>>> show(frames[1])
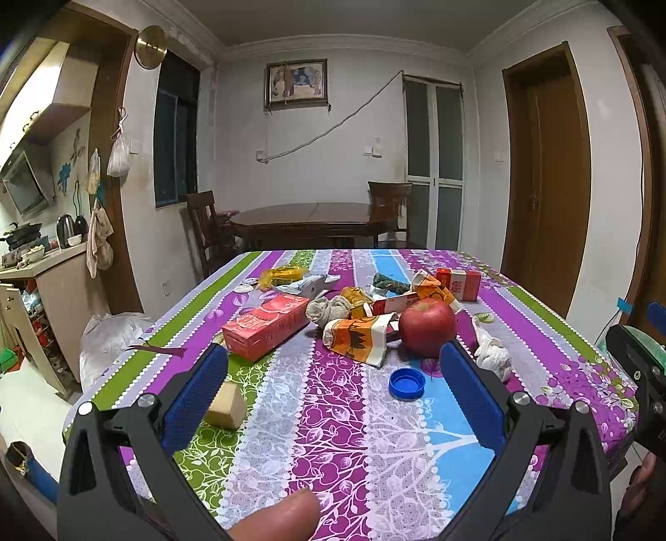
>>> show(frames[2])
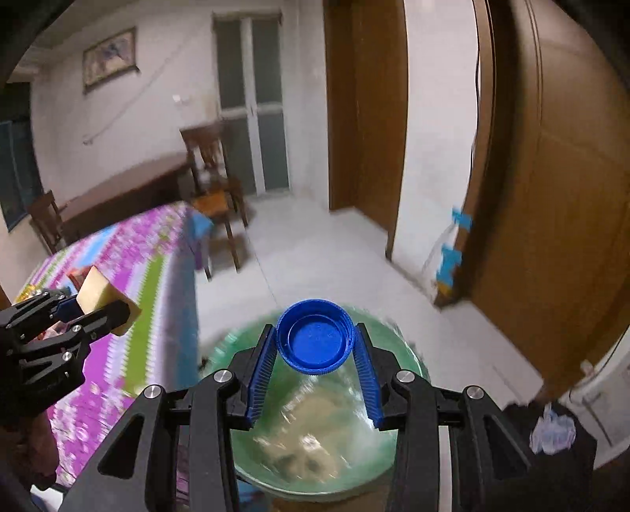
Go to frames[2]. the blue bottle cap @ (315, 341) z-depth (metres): 0.125
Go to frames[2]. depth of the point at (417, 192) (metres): 1.151
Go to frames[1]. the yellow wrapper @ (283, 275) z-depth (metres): 0.510
